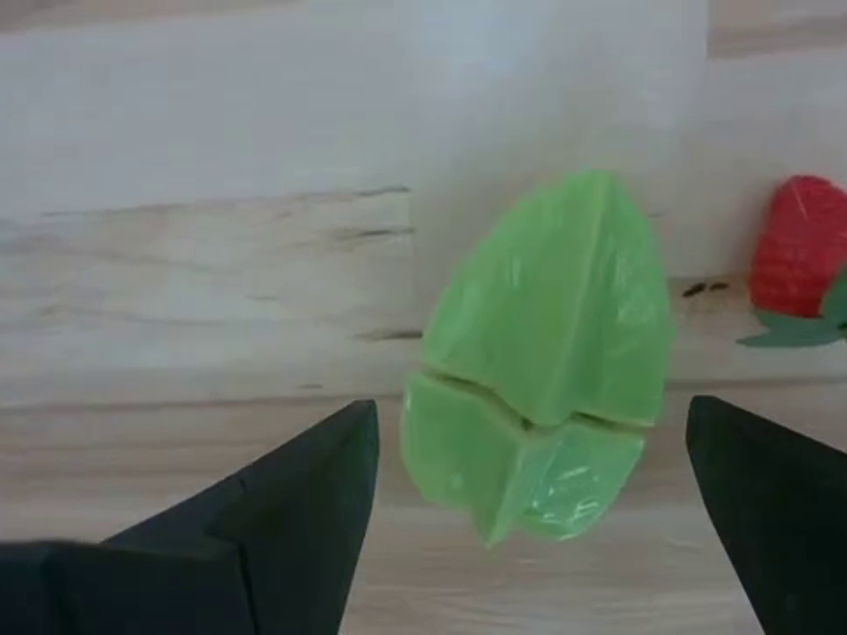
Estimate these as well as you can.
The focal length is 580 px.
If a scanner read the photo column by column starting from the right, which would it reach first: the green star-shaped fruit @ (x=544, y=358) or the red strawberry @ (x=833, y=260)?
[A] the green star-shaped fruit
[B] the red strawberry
B

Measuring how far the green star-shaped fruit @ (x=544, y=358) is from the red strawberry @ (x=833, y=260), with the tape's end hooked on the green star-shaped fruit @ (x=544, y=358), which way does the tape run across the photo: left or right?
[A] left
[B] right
B

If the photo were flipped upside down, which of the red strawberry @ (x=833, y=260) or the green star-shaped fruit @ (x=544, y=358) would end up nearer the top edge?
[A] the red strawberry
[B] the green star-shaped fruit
B

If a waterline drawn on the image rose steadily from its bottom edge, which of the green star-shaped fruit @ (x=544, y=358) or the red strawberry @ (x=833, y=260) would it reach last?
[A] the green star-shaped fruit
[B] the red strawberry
B

